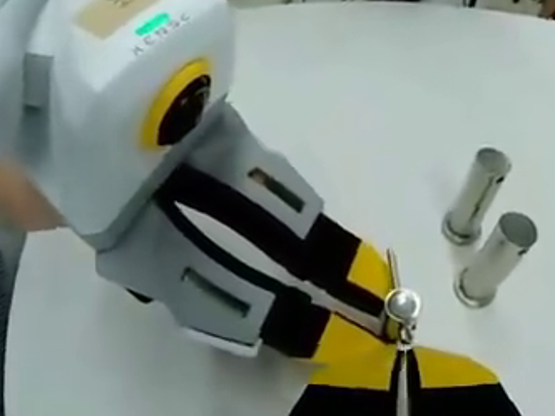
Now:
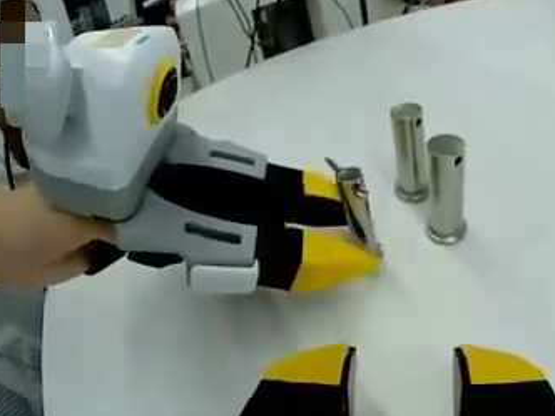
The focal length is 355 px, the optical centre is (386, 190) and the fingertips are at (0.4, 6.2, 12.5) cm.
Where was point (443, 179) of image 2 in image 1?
[499, 258]
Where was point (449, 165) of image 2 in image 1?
[511, 252]
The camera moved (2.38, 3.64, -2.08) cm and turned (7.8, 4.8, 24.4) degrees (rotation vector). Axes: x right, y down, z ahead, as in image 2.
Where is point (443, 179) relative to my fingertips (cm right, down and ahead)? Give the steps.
Same point in image 1: (499, 258)
Lens distortion: small
Without the rotation = (499, 258) rotated by (-7.8, -4.8, -24.4) degrees = (498, 258)
Disparity in y = 258 - 179 = 79 px
Pixels from centre = 258 - 190 = 68 px
Depth = (focal length * move down - pixels from centre * move ahead) / disparity = (355 * 3.64 - 68 * (-2.08)) / 79 = (1292.2 - (-141.44)) / 79 = 1433.64 / 79 = 18.1 cm
Right of the camera = (x - centre x) * depth / focal length = (443 - 386) * 18.1 / 355 = 2.9 cm
Down from the camera = (y - centre y) * depth / focal length = (179 - 190) * 18.1 / 355 = -0.6 cm
Offset = (right, down, depth) - fingertips = (2.9, -0.6, 18.1) - (0.4, 6.2, 12.5) = (2.5, -6.8, 5.6) cm
Would the fingertips close on that exact spot? no
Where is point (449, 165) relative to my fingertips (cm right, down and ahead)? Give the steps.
Same point in image 1: (511, 252)
Lens distortion: small
Without the rotation = (511, 252) rotated by (-7.8, -4.8, -24.4) degrees = (506, 248)
Disparity in y = 248 - 165 = 83 px
Pixels from centre = 248 - 190 = 58 px
Depth = (focal length * move down - pixels from centre * move ahead) / disparity = (355 * 3.64 - 58 * (-2.08)) / 83 = (1292.2 - (-120.64)) / 83 = 1412.84 / 83 = 17.0 cm
Right of the camera = (x - centre x) * depth / focal length = (449 - 386) * 17.0 / 355 = 3.0 cm
Down from the camera = (y - centre y) * depth / focal length = (165 - 190) * 17.0 / 355 = -1.2 cm
Offset = (right, down, depth) - fingertips = (3.0, -1.2, 17.0) - (0.4, 6.2, 12.5) = (2.6, -7.4, 4.5) cm
Would the fingertips close on that exact spot? no
